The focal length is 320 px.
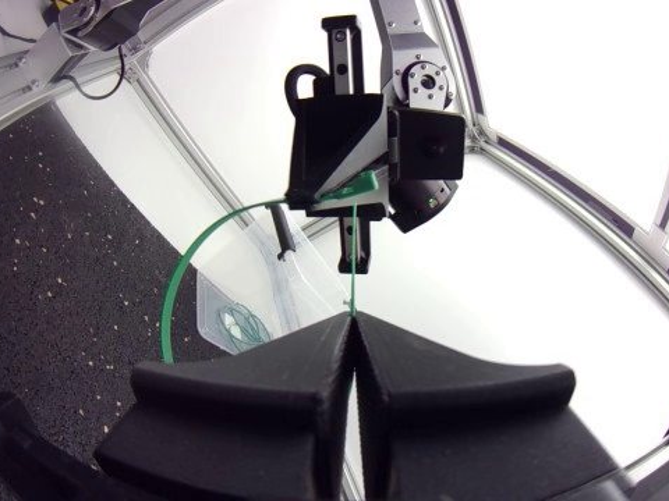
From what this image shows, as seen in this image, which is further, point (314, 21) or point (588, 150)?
point (314, 21)

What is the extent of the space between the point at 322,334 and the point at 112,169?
1.533ft

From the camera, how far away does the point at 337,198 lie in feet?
0.355

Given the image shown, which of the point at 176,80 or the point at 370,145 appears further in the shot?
the point at 176,80

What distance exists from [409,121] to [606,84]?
55.6 cm

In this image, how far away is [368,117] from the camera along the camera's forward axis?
14.6cm

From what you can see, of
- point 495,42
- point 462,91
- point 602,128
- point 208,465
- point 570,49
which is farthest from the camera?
point 462,91

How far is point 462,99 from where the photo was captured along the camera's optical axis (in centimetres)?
81.3

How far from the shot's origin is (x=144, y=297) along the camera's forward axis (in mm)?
329

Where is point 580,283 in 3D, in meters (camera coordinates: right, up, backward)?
(0.519, -0.078, -0.523)

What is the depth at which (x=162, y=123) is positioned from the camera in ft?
2.058

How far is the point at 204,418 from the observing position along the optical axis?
0.038m

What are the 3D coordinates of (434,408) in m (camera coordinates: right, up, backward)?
(0.012, -0.020, -0.035)

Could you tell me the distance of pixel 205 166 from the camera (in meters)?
0.737

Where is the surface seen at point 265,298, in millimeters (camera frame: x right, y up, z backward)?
(-127, -89, -570)

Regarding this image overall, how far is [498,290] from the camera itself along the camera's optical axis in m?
0.619

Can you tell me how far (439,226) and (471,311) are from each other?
0.883 ft

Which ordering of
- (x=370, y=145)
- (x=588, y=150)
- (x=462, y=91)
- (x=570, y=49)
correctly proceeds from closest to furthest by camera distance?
(x=370, y=145) < (x=570, y=49) < (x=588, y=150) < (x=462, y=91)

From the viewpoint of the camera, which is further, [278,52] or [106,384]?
[278,52]

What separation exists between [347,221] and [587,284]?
24.25 inches

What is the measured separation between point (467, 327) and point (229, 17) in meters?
0.870

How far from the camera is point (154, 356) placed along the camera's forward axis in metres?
0.293

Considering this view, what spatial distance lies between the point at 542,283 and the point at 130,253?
0.743 metres
